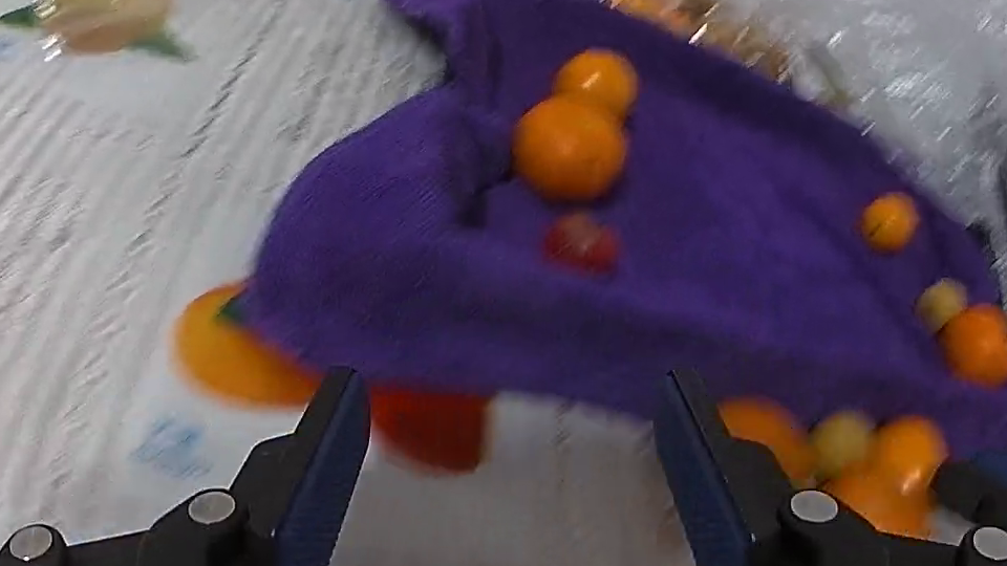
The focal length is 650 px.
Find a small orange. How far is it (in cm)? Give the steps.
Pixel: (565, 145)
Edges: (529, 110), (608, 189)
Size in the image = √((608 - 529)² + (189 - 110)²) = 112 px
Physical size ≈ 3.9 cm
Depth = focal length · physical size / size in the image = 650 · 3.9 / 112 = 22.6 cm
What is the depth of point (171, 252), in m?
0.158
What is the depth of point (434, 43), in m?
0.294
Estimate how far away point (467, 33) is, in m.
0.236
